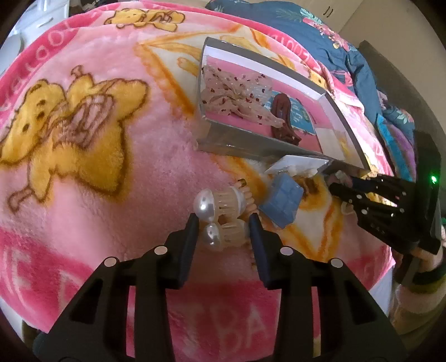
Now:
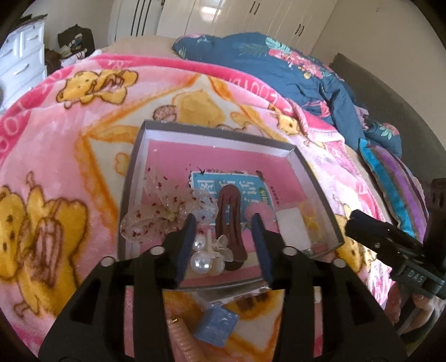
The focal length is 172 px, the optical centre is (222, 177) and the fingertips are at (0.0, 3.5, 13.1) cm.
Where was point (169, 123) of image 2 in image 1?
[227, 44]
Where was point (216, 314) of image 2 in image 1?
[285, 181]
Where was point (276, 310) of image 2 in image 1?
[325, 208]
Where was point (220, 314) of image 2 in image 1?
[289, 182]
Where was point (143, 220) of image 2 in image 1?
[217, 95]
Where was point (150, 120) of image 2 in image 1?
[212, 39]
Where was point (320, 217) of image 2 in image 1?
[349, 145]
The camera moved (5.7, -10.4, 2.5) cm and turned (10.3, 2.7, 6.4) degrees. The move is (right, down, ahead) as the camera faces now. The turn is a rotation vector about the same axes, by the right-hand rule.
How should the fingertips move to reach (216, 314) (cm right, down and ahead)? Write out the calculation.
Match in image 1: (285, 181)
Lens distortion: too large to triangulate
Depth ~ 12.3 cm
Right of the camera ~ -0.6 cm
Down from the camera ~ 12.9 cm
Offset = (right, down, depth) - fingertips = (-0.6, 12.9, 12.3) - (0.0, 3.5, 13.1) = (-0.6, 9.4, -0.8) cm
Between the fingers? no
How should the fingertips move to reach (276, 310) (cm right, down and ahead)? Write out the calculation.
Match in image 1: (325, 208)
Lens distortion: too large to triangulate
Depth ~ 15.5 cm
Right of the camera ~ 6.5 cm
Down from the camera ~ 16.3 cm
Offset = (right, down, depth) - fingertips = (6.5, 16.3, 15.5) - (0.0, 3.5, 13.1) = (6.5, 12.8, 2.4) cm
Between the fingers? no
